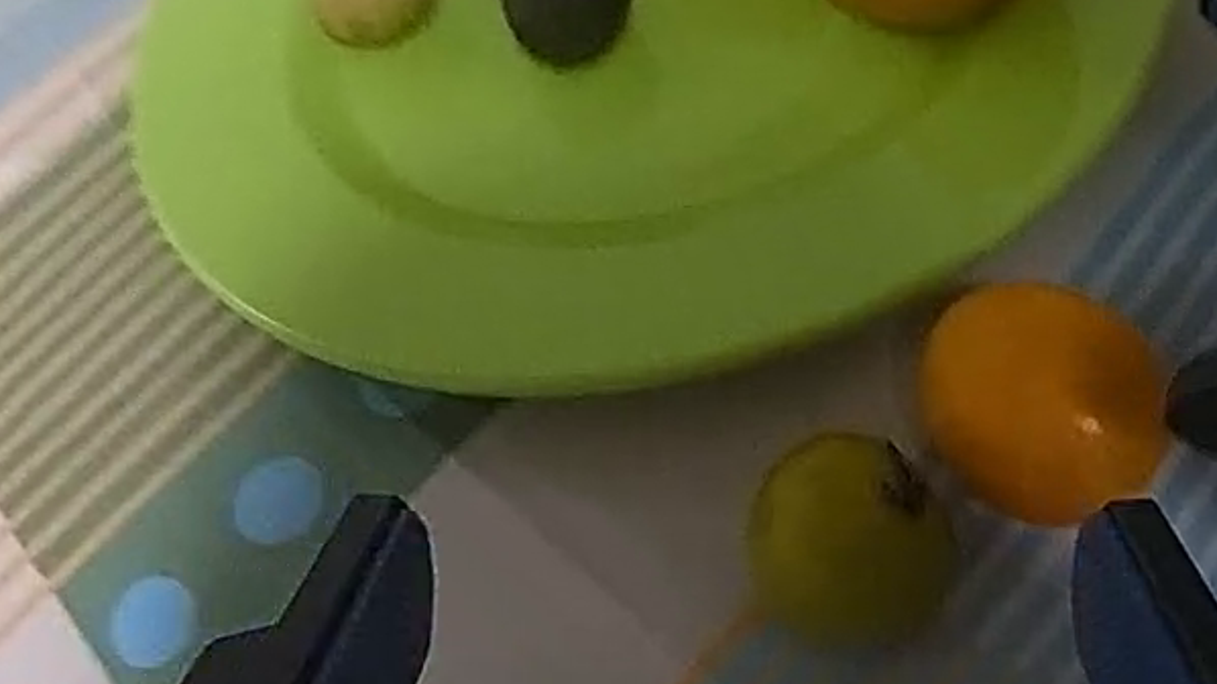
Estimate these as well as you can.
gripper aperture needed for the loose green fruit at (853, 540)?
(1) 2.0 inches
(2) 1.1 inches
2
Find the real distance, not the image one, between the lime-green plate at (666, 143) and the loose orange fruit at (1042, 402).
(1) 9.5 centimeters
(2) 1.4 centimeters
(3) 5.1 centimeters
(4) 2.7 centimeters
1
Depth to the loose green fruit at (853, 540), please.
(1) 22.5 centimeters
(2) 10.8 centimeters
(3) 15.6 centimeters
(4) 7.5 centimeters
3
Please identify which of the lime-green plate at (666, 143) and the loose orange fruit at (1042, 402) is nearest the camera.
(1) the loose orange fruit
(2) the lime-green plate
1
